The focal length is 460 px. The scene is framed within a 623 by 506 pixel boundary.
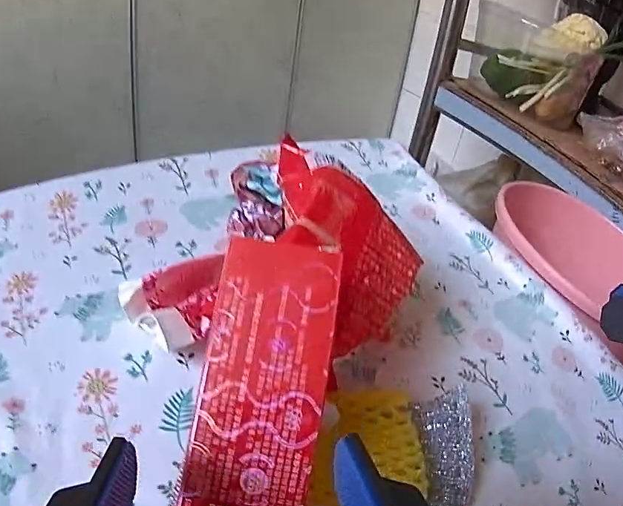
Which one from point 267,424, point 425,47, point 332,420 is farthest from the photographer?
point 425,47

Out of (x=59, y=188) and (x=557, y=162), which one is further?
(x=557, y=162)

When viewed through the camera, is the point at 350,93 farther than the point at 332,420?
Yes

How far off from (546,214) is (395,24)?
2.861 ft

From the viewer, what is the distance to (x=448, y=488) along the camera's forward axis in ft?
0.576

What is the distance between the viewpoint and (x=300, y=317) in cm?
14.5

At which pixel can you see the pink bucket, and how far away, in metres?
(581, 265), 0.499 metres

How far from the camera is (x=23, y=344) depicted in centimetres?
20.1

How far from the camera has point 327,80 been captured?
45.28 inches

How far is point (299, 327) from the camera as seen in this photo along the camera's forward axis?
14.4 centimetres

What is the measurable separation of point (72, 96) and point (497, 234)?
838 millimetres

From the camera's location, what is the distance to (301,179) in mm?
204

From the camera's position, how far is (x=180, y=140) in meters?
1.034

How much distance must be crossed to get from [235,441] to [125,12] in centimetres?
92.0

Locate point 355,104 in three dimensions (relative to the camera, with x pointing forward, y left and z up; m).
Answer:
(1.249, -0.132, 0.421)

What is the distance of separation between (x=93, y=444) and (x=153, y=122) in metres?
0.923

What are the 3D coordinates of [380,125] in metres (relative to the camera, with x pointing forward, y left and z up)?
(1.343, -0.215, 0.388)

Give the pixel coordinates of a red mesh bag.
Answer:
[371, 265]

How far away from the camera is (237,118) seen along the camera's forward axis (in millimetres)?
1083
